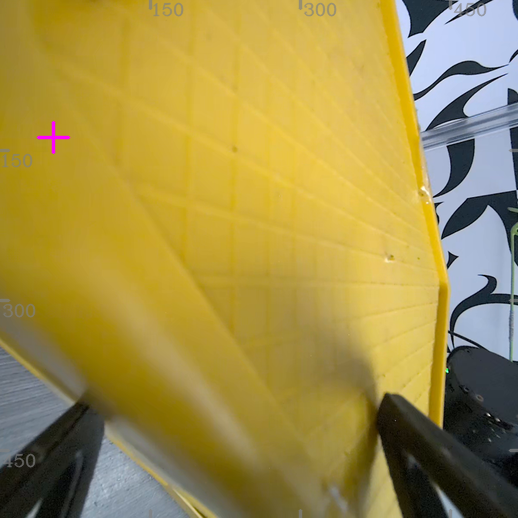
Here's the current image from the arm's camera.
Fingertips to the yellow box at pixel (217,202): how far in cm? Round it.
7 centimeters
